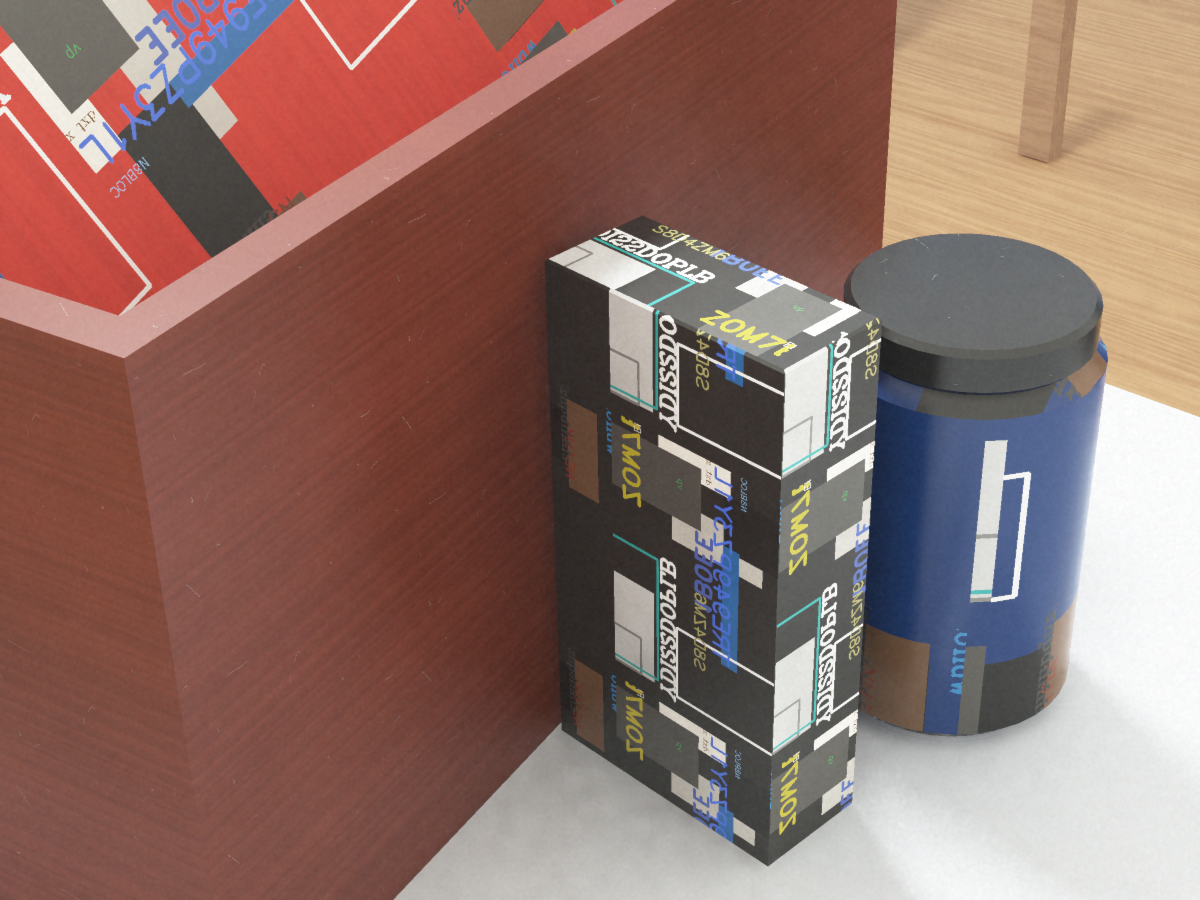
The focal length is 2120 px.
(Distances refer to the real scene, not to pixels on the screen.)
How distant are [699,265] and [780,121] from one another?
0.458 ft

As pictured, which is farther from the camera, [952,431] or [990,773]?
[990,773]

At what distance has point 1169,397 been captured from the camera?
219.6cm

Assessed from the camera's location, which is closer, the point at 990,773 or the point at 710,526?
the point at 710,526

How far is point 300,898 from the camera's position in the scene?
57.6 cm

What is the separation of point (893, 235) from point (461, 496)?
1.979m

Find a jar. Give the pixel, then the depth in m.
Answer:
(976, 477), 0.617 m

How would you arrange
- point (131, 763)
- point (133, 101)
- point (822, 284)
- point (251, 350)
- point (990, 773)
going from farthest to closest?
1. point (822, 284)
2. point (990, 773)
3. point (133, 101)
4. point (131, 763)
5. point (251, 350)

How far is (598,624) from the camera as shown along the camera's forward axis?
0.643 meters

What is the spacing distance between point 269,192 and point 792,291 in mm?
167

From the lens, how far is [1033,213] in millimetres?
2556

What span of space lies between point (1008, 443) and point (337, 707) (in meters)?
0.206

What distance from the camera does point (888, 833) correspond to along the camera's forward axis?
641mm

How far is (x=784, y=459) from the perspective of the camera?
1.810 ft

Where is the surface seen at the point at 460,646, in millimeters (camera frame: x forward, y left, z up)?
(615, 40, -57)

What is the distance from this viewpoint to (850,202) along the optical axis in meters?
0.780

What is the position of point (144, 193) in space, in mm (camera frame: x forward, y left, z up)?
(605, 130, 73)

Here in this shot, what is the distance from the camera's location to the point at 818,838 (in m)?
0.640
